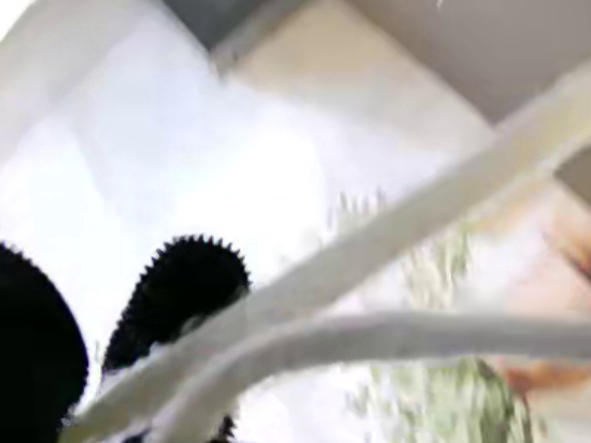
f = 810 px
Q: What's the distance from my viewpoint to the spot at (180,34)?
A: 75.5 centimeters
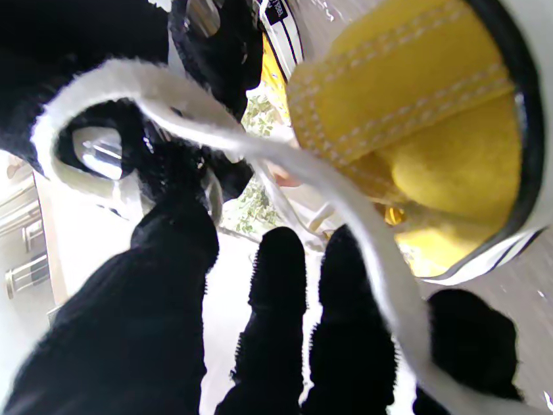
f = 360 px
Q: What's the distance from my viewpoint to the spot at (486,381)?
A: 7.4 centimeters
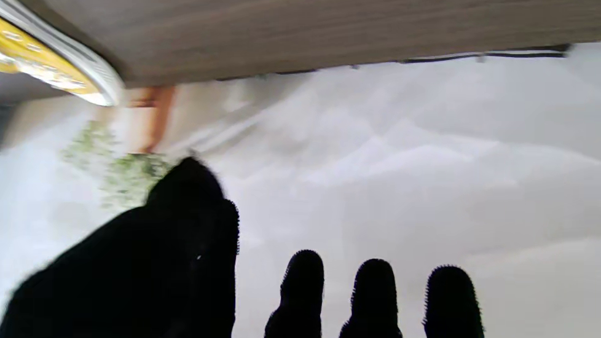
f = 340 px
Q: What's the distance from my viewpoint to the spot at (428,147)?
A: 32.0 centimeters
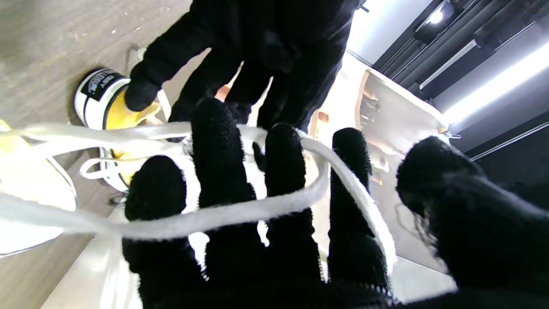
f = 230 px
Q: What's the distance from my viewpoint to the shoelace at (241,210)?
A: 8.3 centimeters
